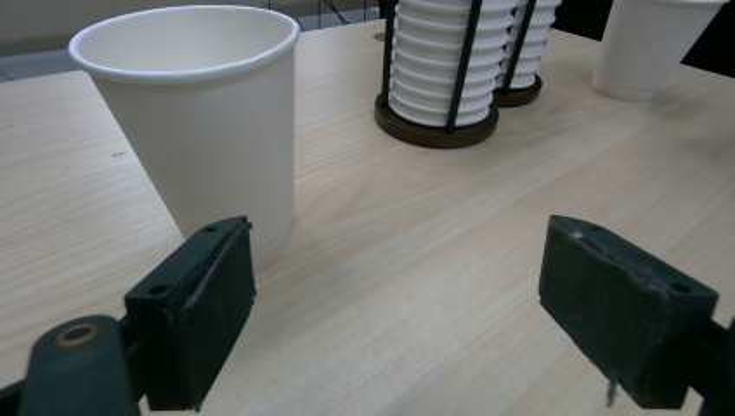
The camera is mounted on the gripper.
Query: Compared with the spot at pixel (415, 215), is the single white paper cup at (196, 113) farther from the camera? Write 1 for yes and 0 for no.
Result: 0
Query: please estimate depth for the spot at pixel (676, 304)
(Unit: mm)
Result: 60
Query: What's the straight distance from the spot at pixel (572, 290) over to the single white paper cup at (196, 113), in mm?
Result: 129
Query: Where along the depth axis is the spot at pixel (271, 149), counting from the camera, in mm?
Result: 165
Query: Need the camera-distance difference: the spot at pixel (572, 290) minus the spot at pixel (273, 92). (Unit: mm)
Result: -67
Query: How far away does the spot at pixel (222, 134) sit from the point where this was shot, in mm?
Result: 144
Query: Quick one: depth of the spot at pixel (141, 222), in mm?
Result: 220
